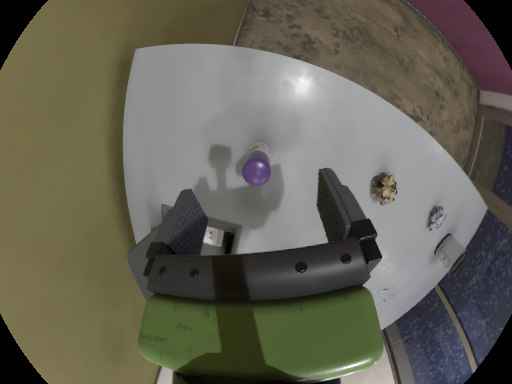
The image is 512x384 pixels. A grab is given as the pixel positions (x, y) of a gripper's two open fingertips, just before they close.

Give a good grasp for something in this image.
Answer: [[234, 159], [280, 166]]

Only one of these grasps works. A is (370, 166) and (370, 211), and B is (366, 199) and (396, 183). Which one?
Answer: B

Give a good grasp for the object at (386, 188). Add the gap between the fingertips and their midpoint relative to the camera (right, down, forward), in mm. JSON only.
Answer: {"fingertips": [[380, 163], [381, 206]], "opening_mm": 84, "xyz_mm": [210, -9, 231]}

